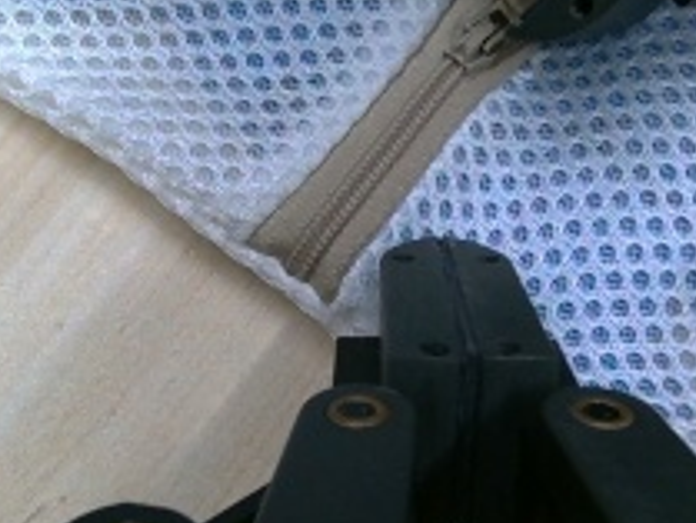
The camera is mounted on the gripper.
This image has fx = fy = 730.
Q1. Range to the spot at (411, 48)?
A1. Approx. 4.9 inches.

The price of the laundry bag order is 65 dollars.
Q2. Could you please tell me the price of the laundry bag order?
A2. 65 dollars

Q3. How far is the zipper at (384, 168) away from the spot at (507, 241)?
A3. Approx. 1.0 inches.

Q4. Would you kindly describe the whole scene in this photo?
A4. A pale mesh fabric item with a beige-brown zipper lies on a light, wood-like surface. A black gripper reaches in from the bottom of the view, and another dark mechanical part is near the zipper slider at the top.

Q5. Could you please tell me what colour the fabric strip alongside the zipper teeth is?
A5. The fabric strip alongside the zipper teeth is beige-brown.

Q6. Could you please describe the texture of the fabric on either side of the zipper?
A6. The fabric is a mesh covered in rows of small, roundish holes.

